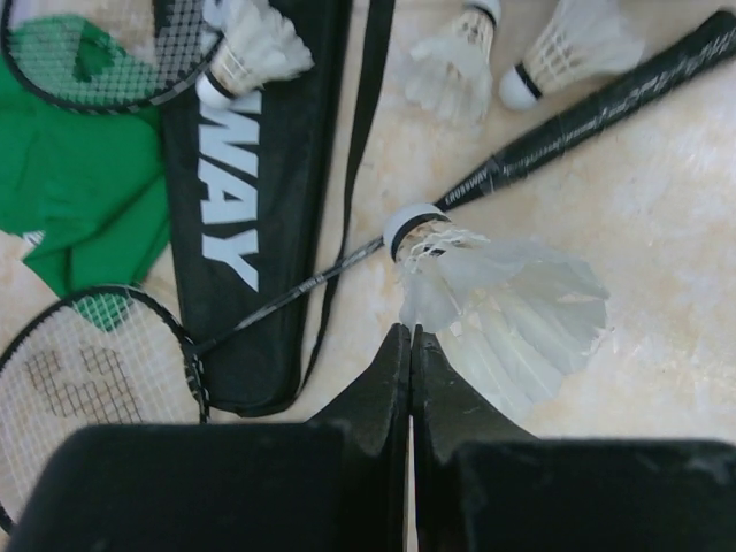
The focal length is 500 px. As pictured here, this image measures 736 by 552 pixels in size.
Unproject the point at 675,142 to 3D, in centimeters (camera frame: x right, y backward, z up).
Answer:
(19.0, -28.9, 8.3)

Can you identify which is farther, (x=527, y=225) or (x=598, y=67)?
(x=527, y=225)

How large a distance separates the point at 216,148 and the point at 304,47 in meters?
0.102

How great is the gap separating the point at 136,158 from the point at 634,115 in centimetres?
36.3

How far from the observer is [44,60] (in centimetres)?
43.6

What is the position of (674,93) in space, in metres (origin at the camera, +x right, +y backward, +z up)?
(0.190, -0.290, 0.113)

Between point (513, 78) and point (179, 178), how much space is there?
0.850ft

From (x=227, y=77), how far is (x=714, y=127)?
32.5 cm

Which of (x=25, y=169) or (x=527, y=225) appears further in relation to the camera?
(x=25, y=169)

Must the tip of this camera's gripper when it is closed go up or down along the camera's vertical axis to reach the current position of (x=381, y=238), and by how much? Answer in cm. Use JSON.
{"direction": "up", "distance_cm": 4.4}

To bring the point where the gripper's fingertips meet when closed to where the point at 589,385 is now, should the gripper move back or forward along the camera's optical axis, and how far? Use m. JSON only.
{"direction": "forward", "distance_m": 0.151}

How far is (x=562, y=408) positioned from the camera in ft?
1.000

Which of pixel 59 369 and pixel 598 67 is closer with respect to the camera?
pixel 598 67

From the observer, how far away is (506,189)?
32.6 centimetres

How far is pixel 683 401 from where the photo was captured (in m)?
0.280

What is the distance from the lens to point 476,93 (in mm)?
305

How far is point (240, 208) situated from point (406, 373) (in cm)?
30.5

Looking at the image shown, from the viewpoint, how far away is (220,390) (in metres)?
0.379

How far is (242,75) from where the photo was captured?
0.362m

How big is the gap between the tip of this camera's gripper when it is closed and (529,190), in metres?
0.210

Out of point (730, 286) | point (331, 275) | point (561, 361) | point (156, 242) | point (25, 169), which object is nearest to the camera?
point (561, 361)

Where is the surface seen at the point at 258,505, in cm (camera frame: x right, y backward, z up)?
(-0.7, -3.1, -1.4)

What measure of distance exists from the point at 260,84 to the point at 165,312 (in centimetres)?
19.0

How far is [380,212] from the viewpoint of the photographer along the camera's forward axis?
35.9 cm

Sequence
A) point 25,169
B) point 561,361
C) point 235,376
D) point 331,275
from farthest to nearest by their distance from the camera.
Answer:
point 25,169
point 235,376
point 331,275
point 561,361

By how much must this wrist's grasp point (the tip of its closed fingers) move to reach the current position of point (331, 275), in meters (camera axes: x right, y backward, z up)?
(-0.038, -0.201, 0.020)

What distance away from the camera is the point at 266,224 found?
37.5 centimetres
